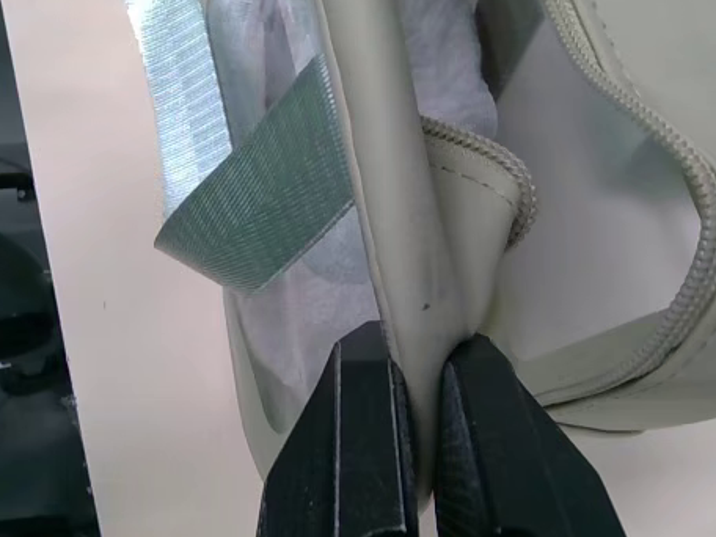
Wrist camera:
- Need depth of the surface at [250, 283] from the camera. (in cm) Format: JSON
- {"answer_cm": 13.8}
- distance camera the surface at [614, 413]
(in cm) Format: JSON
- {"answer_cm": 10.5}
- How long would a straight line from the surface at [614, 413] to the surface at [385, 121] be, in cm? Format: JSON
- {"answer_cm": 6.5}
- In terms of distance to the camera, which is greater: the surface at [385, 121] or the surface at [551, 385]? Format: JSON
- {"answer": "surface at [551, 385]"}
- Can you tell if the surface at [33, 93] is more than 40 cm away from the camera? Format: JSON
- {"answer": false}
